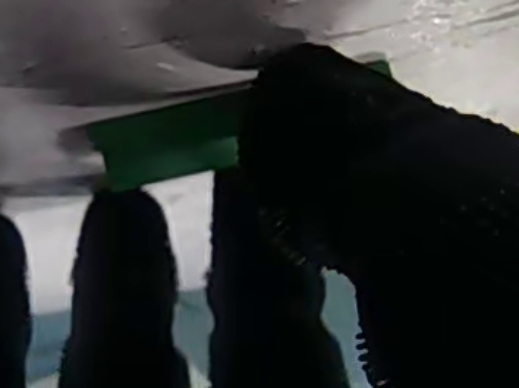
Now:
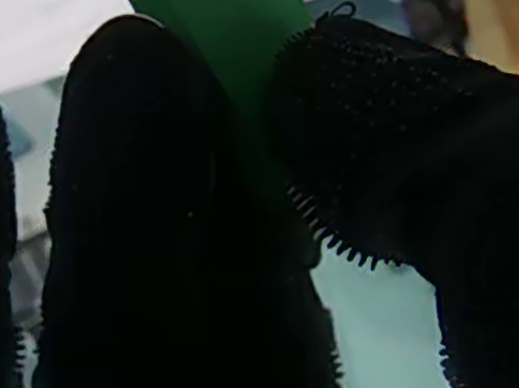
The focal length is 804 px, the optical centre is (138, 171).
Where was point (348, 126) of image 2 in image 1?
on the gripper
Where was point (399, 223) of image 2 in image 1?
on the gripper
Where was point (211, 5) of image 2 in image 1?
moved
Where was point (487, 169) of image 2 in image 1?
on the gripper
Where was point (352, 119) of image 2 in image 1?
on the gripper
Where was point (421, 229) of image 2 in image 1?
on the gripper
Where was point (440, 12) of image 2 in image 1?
out of view
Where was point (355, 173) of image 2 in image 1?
on the gripper
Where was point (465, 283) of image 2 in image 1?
on the gripper
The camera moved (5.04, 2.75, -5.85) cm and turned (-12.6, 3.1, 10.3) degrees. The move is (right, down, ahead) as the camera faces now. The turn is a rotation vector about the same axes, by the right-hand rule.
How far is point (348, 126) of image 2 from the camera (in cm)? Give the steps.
Match in image 1: it moves with the camera, so can't triangulate
Depth: about 8.2 cm
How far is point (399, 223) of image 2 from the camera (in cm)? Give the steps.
Match in image 1: it moves with the camera, so can't triangulate
Depth: about 7.8 cm
